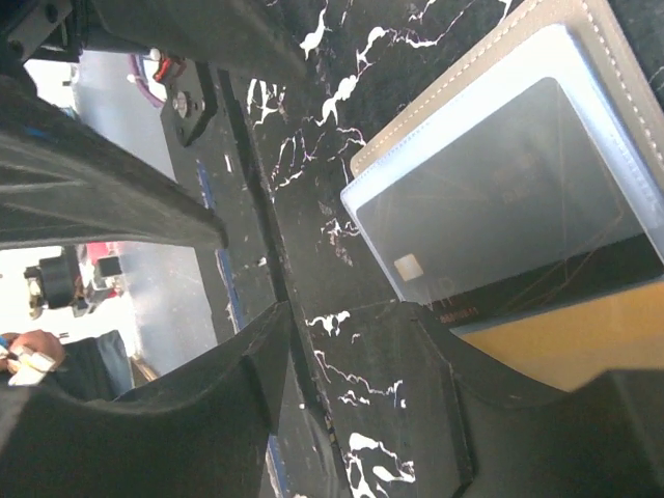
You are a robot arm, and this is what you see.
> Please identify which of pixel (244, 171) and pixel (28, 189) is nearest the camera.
pixel (28, 189)
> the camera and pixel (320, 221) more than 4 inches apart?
yes
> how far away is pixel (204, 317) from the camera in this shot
16.0 inches
